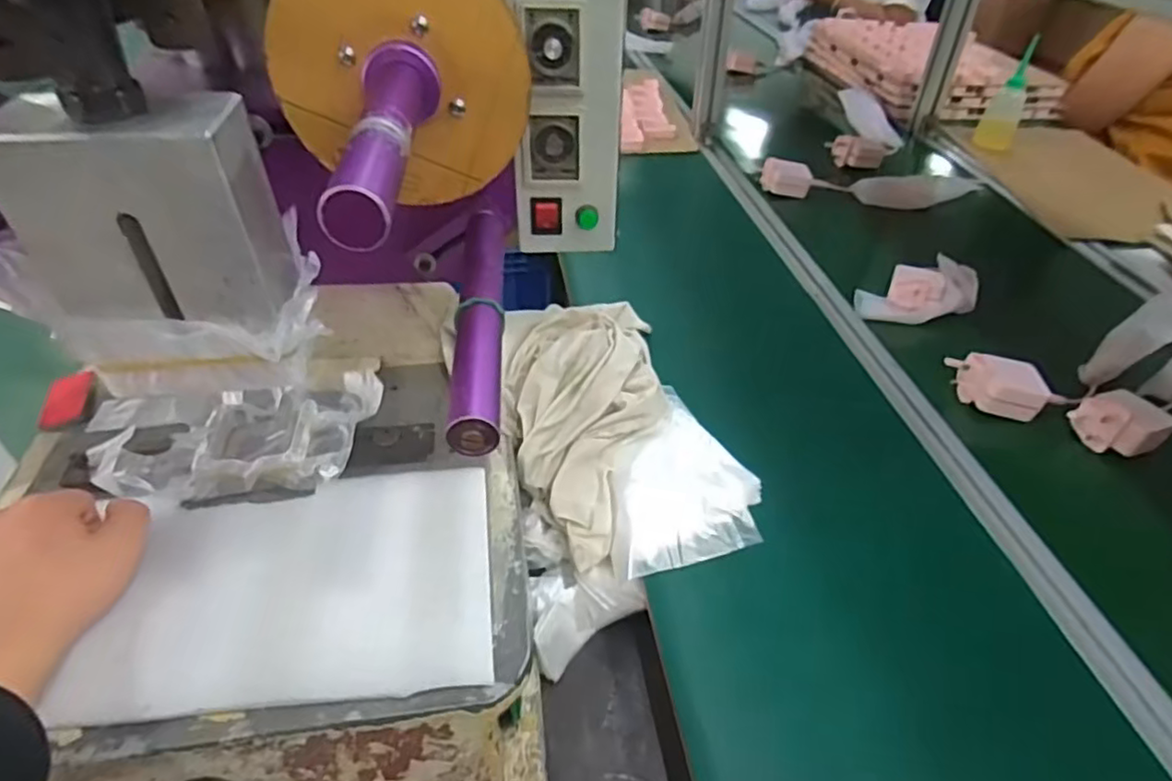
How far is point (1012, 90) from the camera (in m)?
1.190
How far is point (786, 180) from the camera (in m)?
1.083
